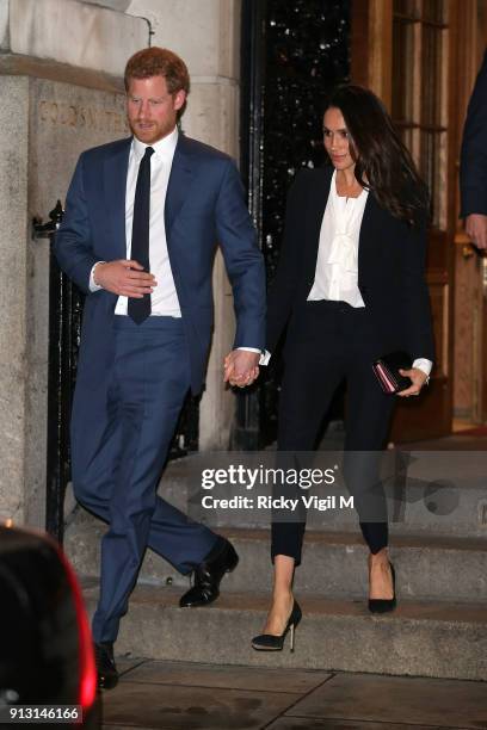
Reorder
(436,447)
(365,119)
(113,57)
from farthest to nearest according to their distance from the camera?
(436,447) → (113,57) → (365,119)

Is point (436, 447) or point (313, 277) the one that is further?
point (436, 447)

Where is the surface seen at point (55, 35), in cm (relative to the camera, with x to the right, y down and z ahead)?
(-82, -144, 1473)

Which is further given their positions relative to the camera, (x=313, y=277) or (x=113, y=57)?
(x=113, y=57)

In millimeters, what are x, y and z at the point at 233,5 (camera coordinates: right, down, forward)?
(-51, -1809, 16937)

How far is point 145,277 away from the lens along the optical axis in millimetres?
12523

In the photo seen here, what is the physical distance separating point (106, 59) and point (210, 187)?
9.42 ft

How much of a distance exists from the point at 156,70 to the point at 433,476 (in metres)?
3.75

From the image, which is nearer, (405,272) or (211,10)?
(405,272)

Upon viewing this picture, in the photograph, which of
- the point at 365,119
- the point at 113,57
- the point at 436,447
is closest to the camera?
the point at 365,119

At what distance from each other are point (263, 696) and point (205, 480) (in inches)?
131

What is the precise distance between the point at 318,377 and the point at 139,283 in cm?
83

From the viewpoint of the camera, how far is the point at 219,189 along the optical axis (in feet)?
42.2

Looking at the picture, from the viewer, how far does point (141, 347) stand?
41.5ft

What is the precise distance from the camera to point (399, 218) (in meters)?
12.8

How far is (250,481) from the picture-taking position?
52.6ft

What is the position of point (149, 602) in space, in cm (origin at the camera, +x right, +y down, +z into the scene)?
(-38, 97, 1378)

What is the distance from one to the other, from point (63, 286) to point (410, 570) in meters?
1.91

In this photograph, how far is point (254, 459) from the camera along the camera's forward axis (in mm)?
16812

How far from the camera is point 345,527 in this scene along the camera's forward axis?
1470 centimetres

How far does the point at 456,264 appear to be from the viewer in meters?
22.9

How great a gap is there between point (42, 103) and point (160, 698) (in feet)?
10.00

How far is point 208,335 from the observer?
12.8 metres
